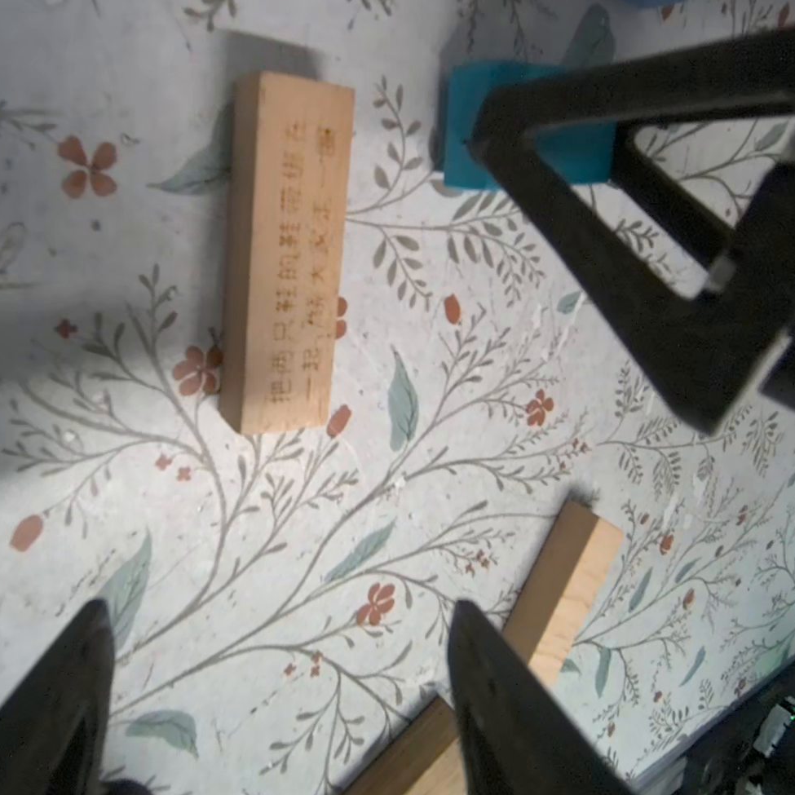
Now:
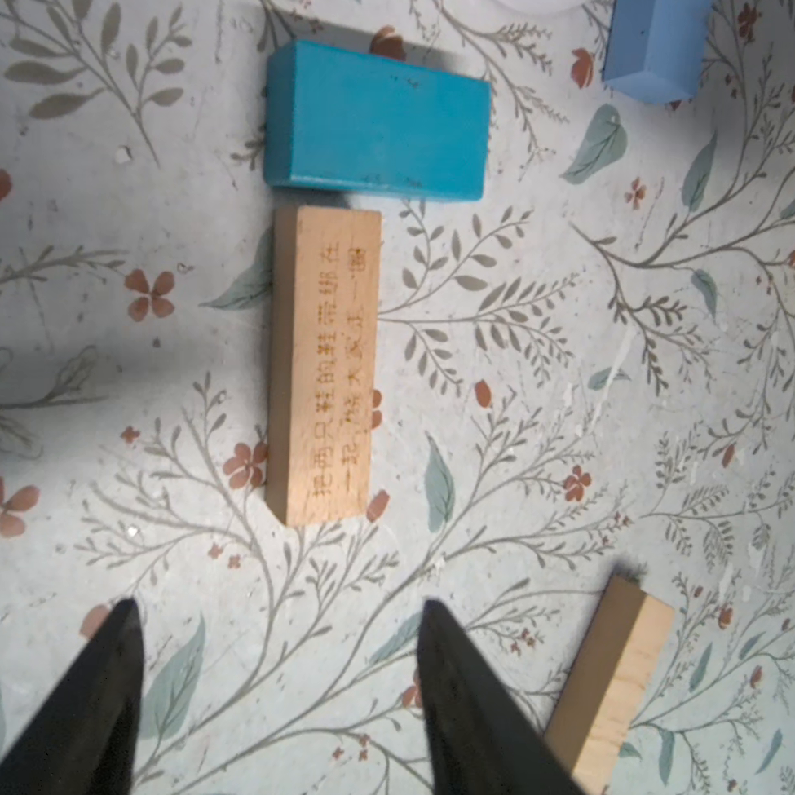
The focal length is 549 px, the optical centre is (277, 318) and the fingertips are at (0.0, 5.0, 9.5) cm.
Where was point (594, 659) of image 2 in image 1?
[545, 580]
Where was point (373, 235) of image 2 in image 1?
[345, 116]
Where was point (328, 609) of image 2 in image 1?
[283, 526]
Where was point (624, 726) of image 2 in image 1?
[568, 643]
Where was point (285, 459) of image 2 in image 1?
[241, 363]
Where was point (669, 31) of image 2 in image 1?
out of view
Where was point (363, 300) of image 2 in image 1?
[331, 190]
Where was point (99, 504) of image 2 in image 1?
[30, 405]
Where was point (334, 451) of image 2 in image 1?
[294, 355]
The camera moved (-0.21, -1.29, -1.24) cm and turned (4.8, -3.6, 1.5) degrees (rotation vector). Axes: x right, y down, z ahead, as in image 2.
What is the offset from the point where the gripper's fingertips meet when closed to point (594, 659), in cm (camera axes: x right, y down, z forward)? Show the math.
In image 1: (545, 580)
Lens distortion: small, but non-square pixels can throw off triangulation
Depth by eye ≈ 21.2 cm
Right of the camera ≈ 12.3 cm
Down from the camera ≈ 12.4 cm
From the fingertips = (right, down, depth) - fingertips = (12.3, 12.4, 21.2) - (0.0, 5.0, 9.5) = (12.3, 7.4, 11.7) cm
Is that point where the fingertips would close? no
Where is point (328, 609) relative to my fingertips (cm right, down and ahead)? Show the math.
In image 1: (283, 526)
Lens distortion: small, but non-square pixels can throw off triangulation
Depth by eye ≈ 16.0 cm
Right of the camera ≈ 1.5 cm
Down from the camera ≈ 7.9 cm
From the fingertips = (right, down, depth) - fingertips = (1.5, 7.9, 16.0) - (0.0, 5.0, 9.5) = (1.5, 2.9, 6.5) cm
Is that point where the fingertips would close? no
